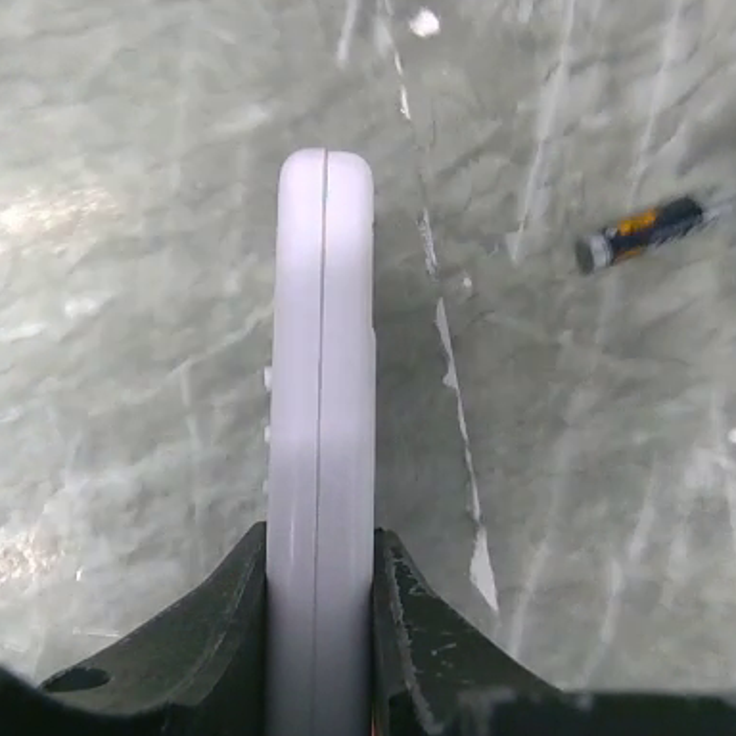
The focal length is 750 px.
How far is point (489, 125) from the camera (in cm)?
18.5
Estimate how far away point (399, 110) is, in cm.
18.0
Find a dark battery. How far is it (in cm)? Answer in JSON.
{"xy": [667, 221], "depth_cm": 19.3}
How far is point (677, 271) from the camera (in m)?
0.204
